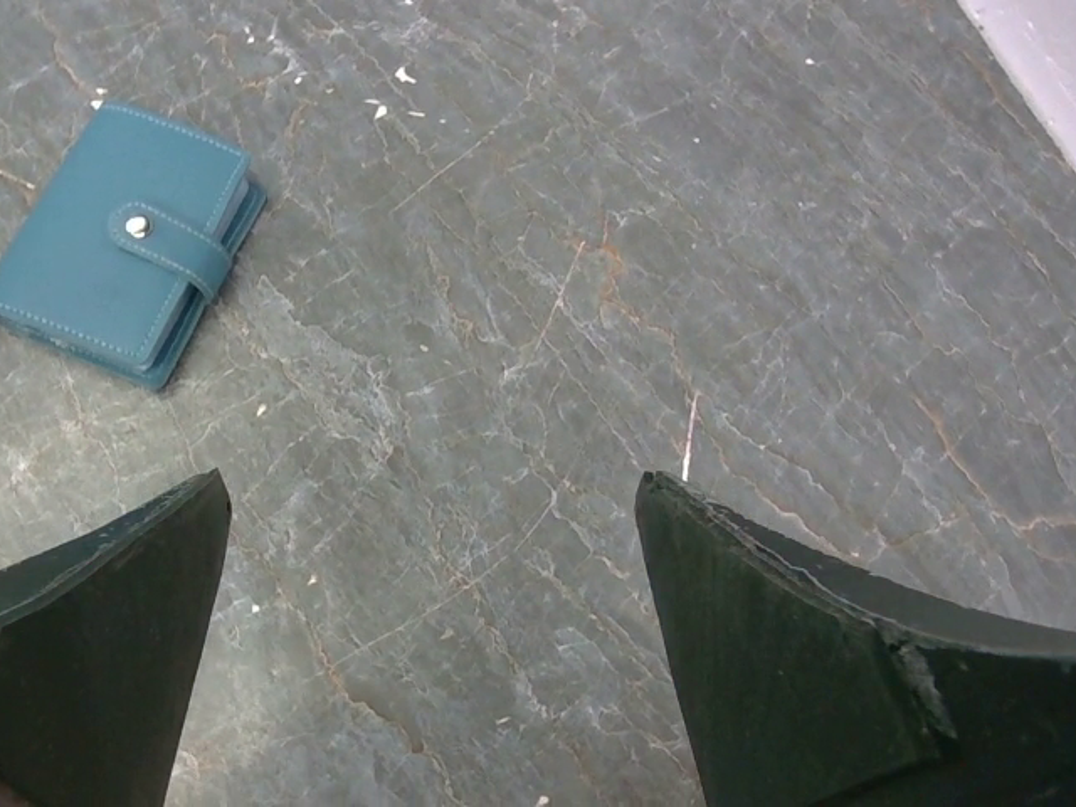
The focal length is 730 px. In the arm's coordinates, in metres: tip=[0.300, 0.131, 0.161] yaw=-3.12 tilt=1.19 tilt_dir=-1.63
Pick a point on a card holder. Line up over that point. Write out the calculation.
Card holder: pixel (118, 259)
Where the gripper would land: (363, 555)
Error right in the picture ~ -0.102 m
Error up in the picture ~ 0.110 m
Picture right, in the arm's axes = (cos(yaw), sin(yaw)) = (cos(-3.12), sin(-3.12)) = (-1.000, -0.022)
Picture up, in the arm's axes = (-sin(yaw), cos(yaw)) = (0.022, -1.000)
Move = error right * picture right + error up * picture up = -0.102 * (-1.000, -0.022) + 0.110 * (0.022, -1.000) = (0.104, -0.108) m
Goal = tip + move = (0.300, 0.131) + (0.104, -0.108) = (0.404, 0.023) m
Distance to move = sqrt(0.104**2 + (-0.108)**2) = 0.150 m
Lined up before moving (within 0.02 m)? 0.150 >= 0.02, so no
